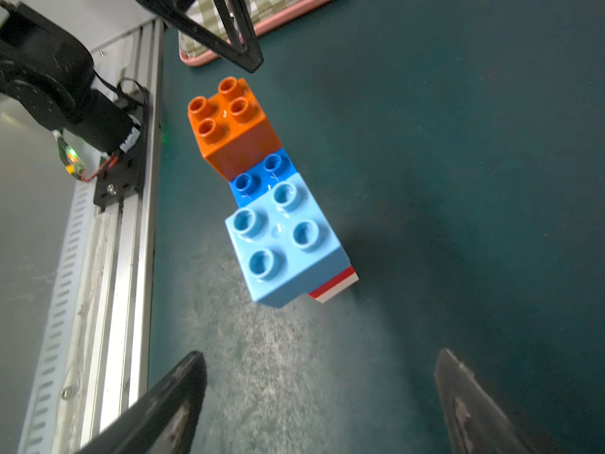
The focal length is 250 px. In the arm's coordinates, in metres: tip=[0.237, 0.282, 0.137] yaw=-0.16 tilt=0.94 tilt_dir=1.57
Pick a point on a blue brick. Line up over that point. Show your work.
Blue brick: pixel (290, 252)
Spot straight below the gripper: (345, 365)
Offset right in the image ≈ -0.004 m
Offset up in the image ≈ 0.035 m
Image right, in the arm's axes = (cos(yaw), sin(yaw)) = (cos(-0.16), sin(-0.16)) = (0.987, -0.159)
Image up, in the arm's axes = (-sin(yaw), cos(yaw)) = (0.159, 0.987)
Move = offset right · image right + offset up · image up = -0.004 · (0.987, -0.159) + 0.035 · (0.159, 0.987) = (0.002, 0.035) m
New position = tip + move = (0.237, 0.282) + (0.002, 0.035) = (0.239, 0.317) m
Distance to move = √(0.002² + 0.035²) = 0.035 m
Lined up before moving (within 0.02 m)? 0.035 ≥ 0.02, so no
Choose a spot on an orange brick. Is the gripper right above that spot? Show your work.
Orange brick: pixel (234, 133)
Spot straight below the gripper: (345, 365)
Offset right in the image ≈ -0.030 m
Offset up in the image ≈ 0.088 m
Image right, in the arm's axes = (cos(yaw), sin(yaw)) = (cos(-0.16), sin(-0.16)) = (0.987, -0.159)
Image up, in the arm's axes = (-sin(yaw), cos(yaw)) = (0.159, 0.987)
Move = offset right · image right + offset up · image up = -0.030 · (0.987, -0.159) + 0.088 · (0.159, 0.987) = (-0.016, 0.092) m
New position = tip + move = (0.237, 0.282) + (-0.016, 0.092) = (0.221, 0.374) m
Distance to move = √((-0.016)² + 0.092²) = 0.093 m
Lined up (within 0.02 m)? 0.093 ≥ 0.02, so no
